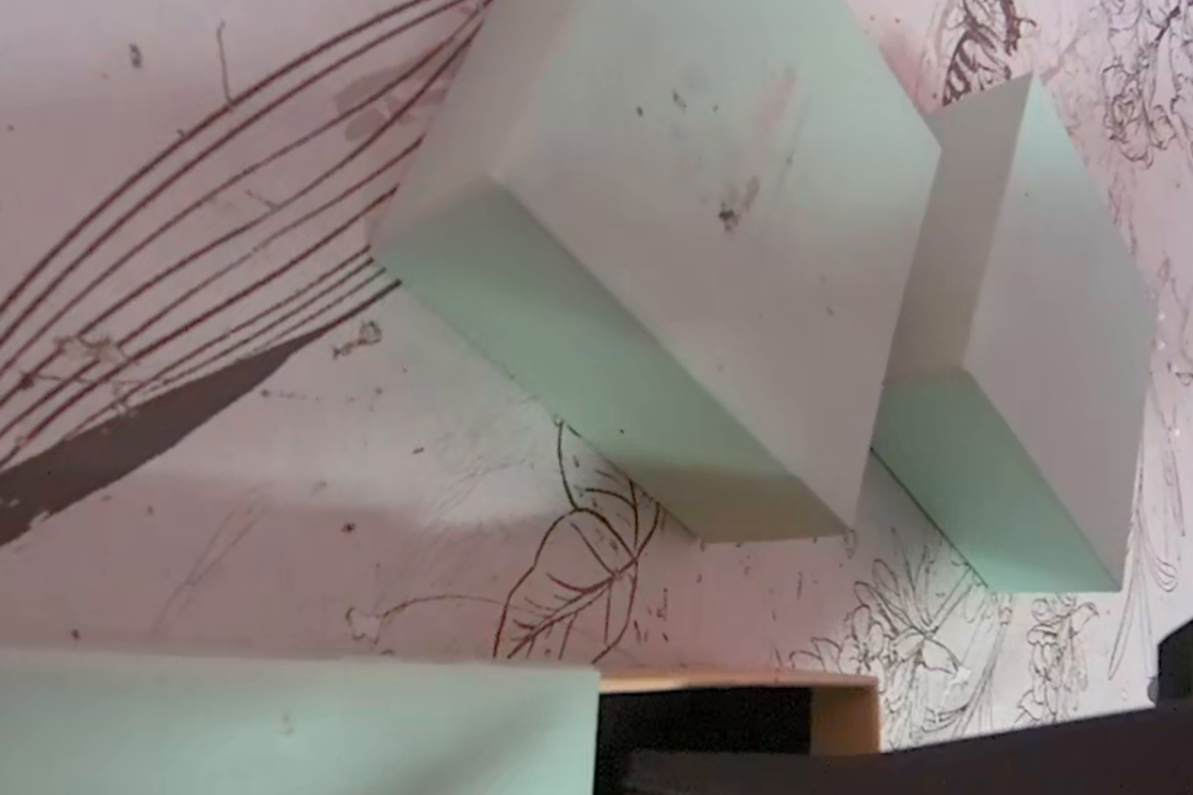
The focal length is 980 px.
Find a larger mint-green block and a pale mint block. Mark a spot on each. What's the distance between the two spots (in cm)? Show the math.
Larger mint-green block: pixel (656, 212), depth ~ 14.9 cm
Pale mint block: pixel (1023, 345), depth ~ 22.9 cm
Gap in the image plane ~ 9.4 cm
Depth gap = 22.9 - 14.9 = 8.0 cm
Total distance = sqrt(gap in the image plane**2 + depth gap**2) = sqrt(9.4**2 + 8.0**2) = 12.3 cm
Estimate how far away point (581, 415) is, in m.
0.18
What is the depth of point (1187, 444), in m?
0.41
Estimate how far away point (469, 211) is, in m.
0.14
